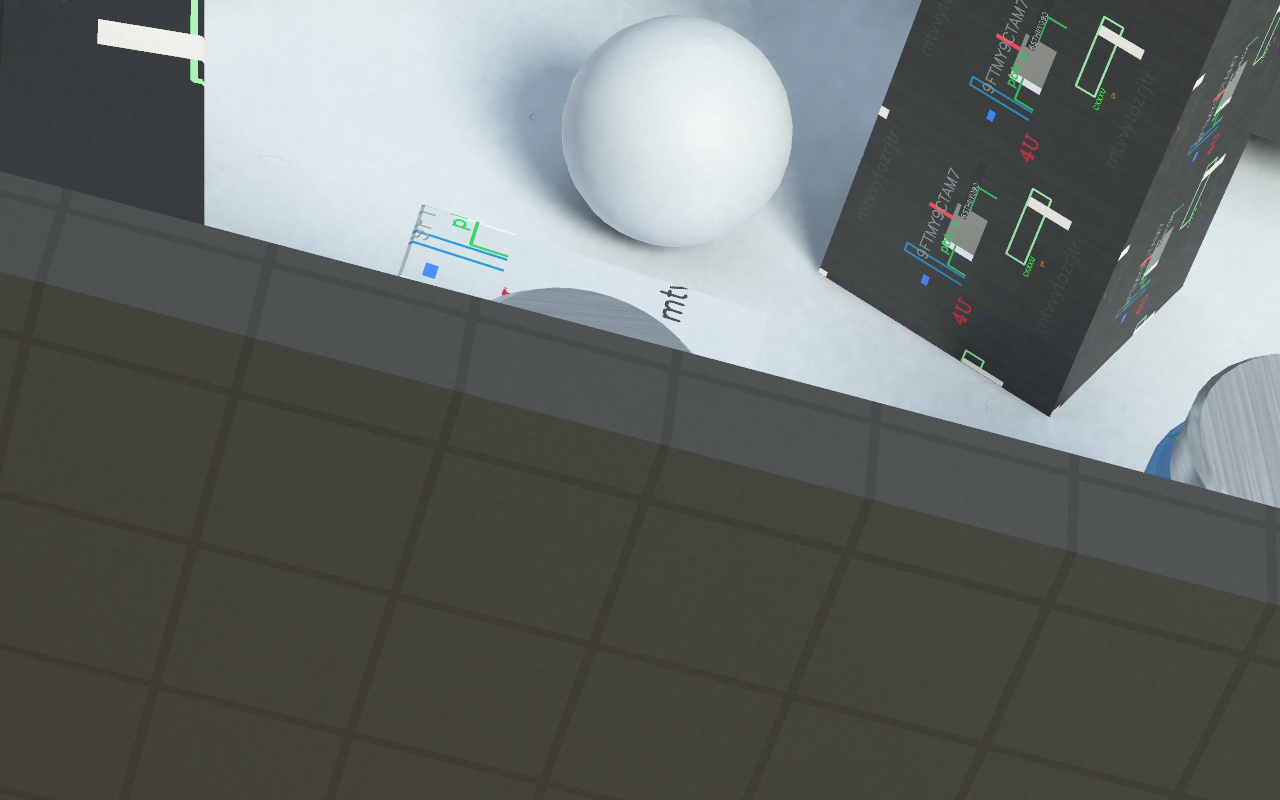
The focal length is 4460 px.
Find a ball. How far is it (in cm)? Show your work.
Pixel: (677, 131)
Edge pixels: (609, 38), (744, 223)
Span in pixels = √((744 - 609)² + (223 - 38)²) = 229 px
Actual span ≈ 5.6 cm
Distance = focal length · actual span / span in pixels = 4460 · 5.6 / 229 = 109.1 cm
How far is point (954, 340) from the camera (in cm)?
110.1
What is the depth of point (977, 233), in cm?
108.2
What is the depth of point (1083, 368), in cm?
109.8
